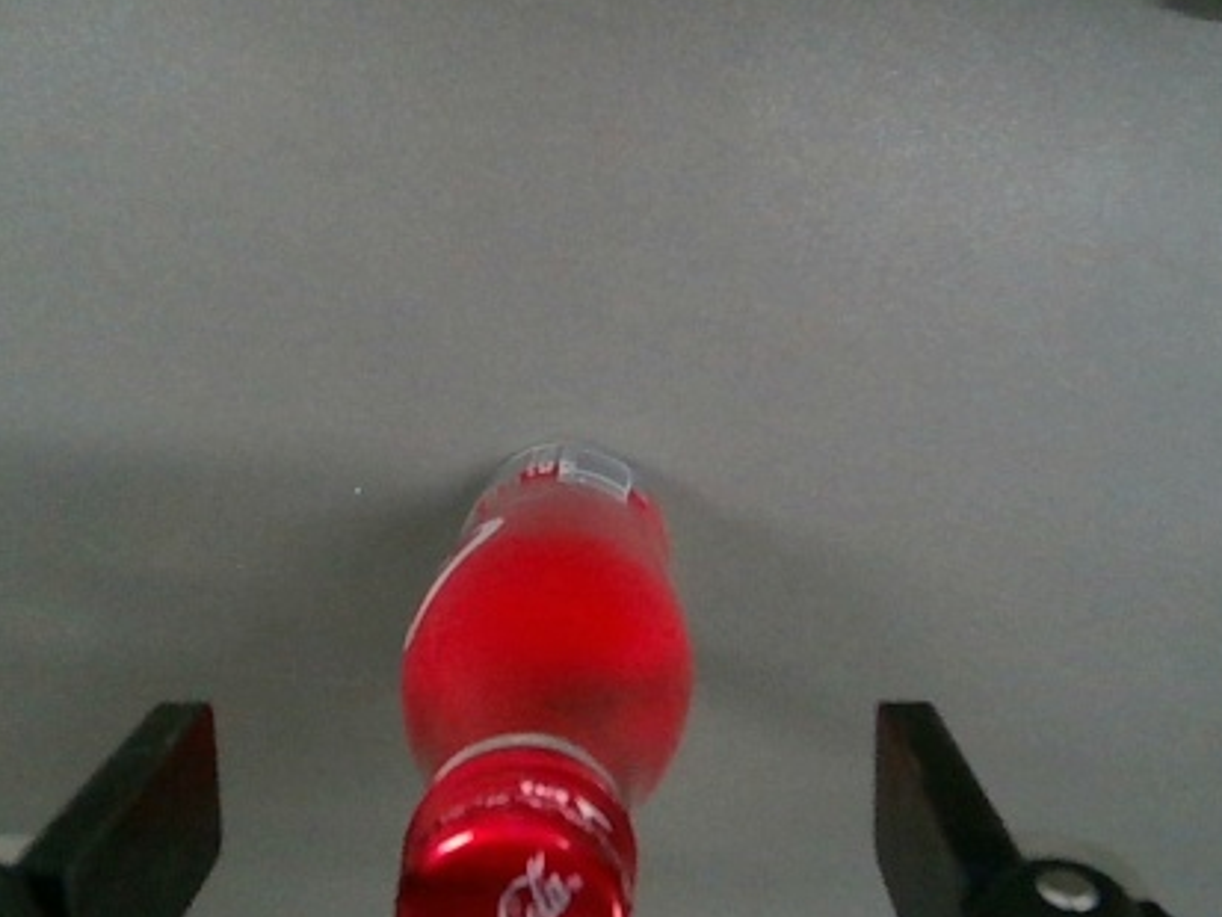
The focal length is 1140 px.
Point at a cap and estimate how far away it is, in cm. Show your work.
Pixel: (522, 847)
Edge pixels: (399, 876), (629, 900)
Apparent span = sqrt((629 - 399)^2 + (900 - 876)^2) = 231 px
Physical span: about 2.6 cm
Distance from the camera = focal length * physical span / apparent span = 1140 * 2.6 / 231 = 12.8 cm
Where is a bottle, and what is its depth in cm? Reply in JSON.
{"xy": [548, 643], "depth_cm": 17.3}
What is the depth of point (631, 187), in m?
0.30
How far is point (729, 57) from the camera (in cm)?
30.4
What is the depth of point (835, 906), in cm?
31.8
